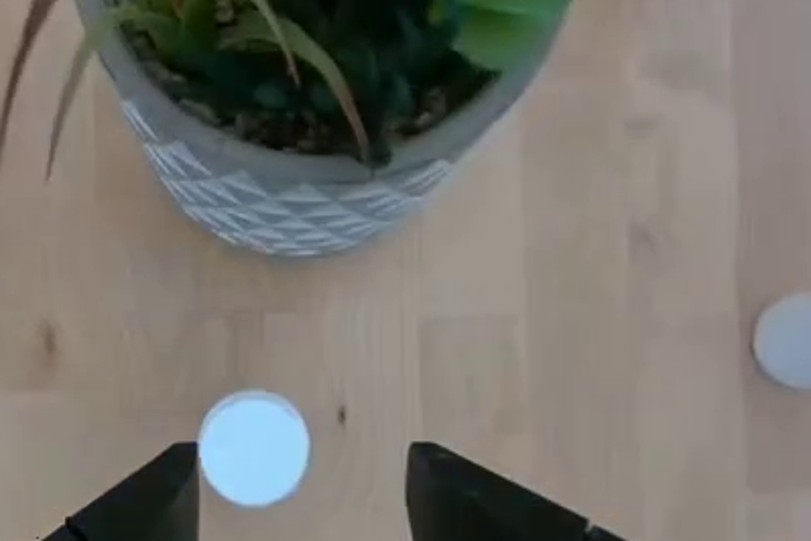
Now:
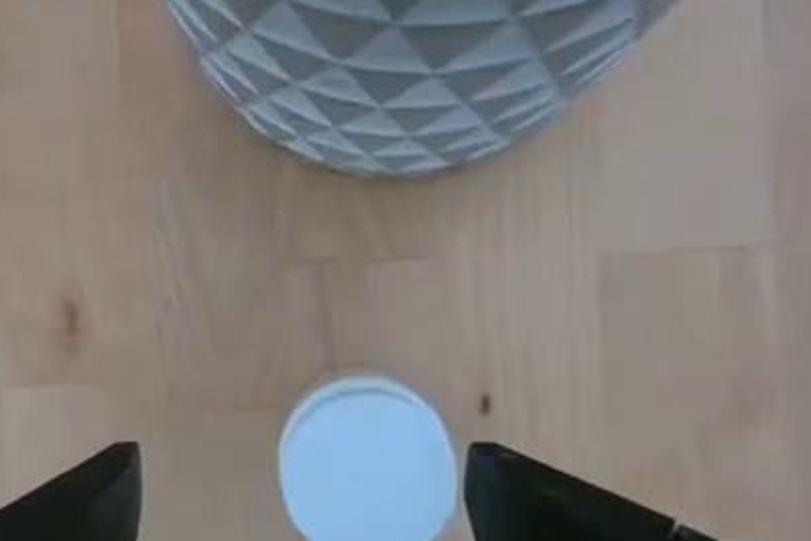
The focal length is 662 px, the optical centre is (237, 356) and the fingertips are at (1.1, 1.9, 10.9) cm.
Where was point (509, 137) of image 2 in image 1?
[358, 239]
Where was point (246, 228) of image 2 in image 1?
[182, 286]
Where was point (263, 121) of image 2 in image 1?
[199, 219]
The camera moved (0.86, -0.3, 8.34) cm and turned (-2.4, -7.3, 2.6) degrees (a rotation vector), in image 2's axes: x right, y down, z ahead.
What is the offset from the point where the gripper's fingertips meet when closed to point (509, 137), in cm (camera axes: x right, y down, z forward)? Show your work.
Same point in image 1: (358, 239)
Lens distortion: small
With the camera's turn undone = (358, 239) rotated by (2.4, 7.3, -2.6) degrees = (443, 198)
Disparity in x = 443 − 509 = -66 px
Pixels from centre = 443 − 237 = 206 px
Depth = (focal length × move right − pixels from centre × move ahead) ÷ disparity = (662 × 0.86 − 206 × 8.34) ÷ (-66) = (569.32 − 1718.04) ÷ (-66) = -1148.72 ÷ (-66) = 17.4 cm
Right of the camera = (x − centre x) × depth ÷ focal length = (509 − 237) × 17.4 ÷ 662 = 7.1 cm
Down from the camera = (y − centre y) × depth ÷ focal length = (137 − 356) × 17.4 ÷ 662 = -5.8 cm
From the fingertips = (right, down, depth) − fingertips = (7.1, -5.8, 17.4) − (1.1, 1.9, 10.9) = (6.0, -7.7, 6.5) cm
Between the fingers? no
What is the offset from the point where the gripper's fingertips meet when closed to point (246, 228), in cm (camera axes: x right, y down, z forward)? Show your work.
Same point in image 1: (182, 286)
Lens distortion: small
With the camera's turn undone = (182, 286) rotated by (2.4, 7.3, -2.6) degrees = (263, 259)
Disparity in y = 259 − 228 = 31 px
Pixels from centre = 259 − 356 = -97 px
Depth = (focal length × move down − pixels from centre × move ahead) ÷ disparity = (662 × (-0.3) − (-97) × 8.34) ÷ 31 = (-198.6 − (-808.98)) ÷ 31 = 610.38 ÷ 31 = 19.7 cm
Right of the camera = (x − centre x) × depth ÷ focal length = (246 − 237) × 19.7 ÷ 662 = 0.3 cm
Down from the camera = (y − centre y) × depth ÷ focal length = (228 − 356) × 19.7 ÷ 662 = -3.8 cm
From the fingertips = (right, down, depth) − fingertips = (0.3, -3.8, 19.7) − (1.1, 1.9, 10.9) = (-0.8, -5.7, 8.8) cm
Between the fingers? no
